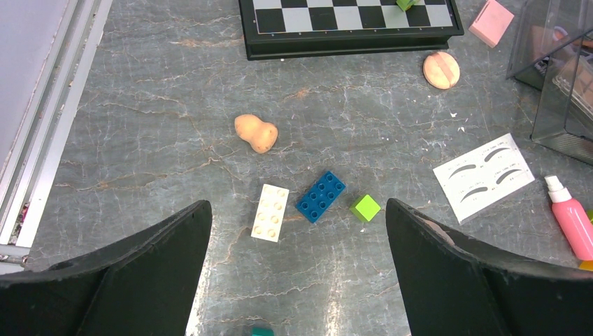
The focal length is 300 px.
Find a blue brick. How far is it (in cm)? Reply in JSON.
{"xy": [328, 187], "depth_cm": 38.4}
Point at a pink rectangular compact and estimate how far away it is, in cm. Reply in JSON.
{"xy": [489, 27], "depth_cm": 48.5}
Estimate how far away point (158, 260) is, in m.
0.09
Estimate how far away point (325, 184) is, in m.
0.38
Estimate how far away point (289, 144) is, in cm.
39.7
